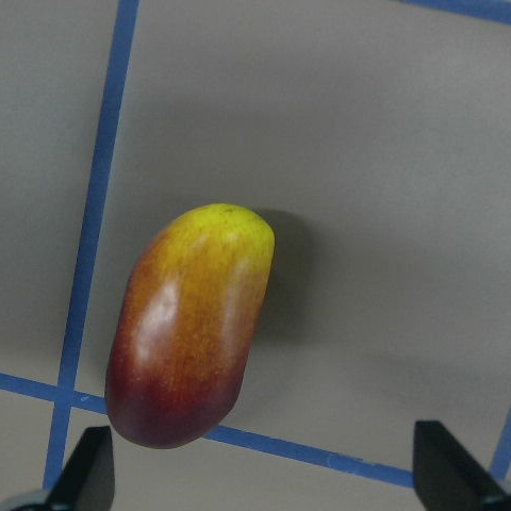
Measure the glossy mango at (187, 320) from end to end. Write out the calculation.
Physical span ≈ 11.2 cm
Edge pixels: (154, 448), (219, 204)
Apparent span = sqrt((219 - 154)^2 + (448 - 204)^2) = 253 px
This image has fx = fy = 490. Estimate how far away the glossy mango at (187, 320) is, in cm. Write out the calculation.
Distance from the camera = focal length * physical span / apparent span = 490 * 11.2 / 253 = 21.7 cm
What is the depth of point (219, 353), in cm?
20.4
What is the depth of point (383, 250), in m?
0.244
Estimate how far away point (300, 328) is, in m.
0.255
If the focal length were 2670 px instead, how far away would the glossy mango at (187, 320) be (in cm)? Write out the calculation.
Distance from the camera = focal length * physical span / apparent span = 2670 * 11.2 / 253 = 118.2 cm
